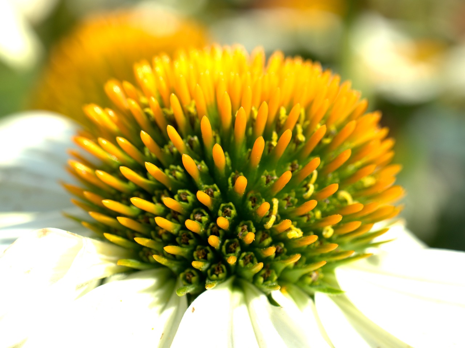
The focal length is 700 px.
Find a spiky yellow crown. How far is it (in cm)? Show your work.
Position in the image: (235, 168)
Endpoints: (75, 157), (401, 189)
Apparent span = sqrt((401 - 75)**2 + (189 - 157)**2) = 328 px
Real span ~ 3.4 cm
Distance = focal length * real span / apparent span = 700 * 3.4 / 328 = 7.3 cm
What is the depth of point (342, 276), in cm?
7.1
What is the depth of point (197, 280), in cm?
6.9
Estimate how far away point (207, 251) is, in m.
0.07
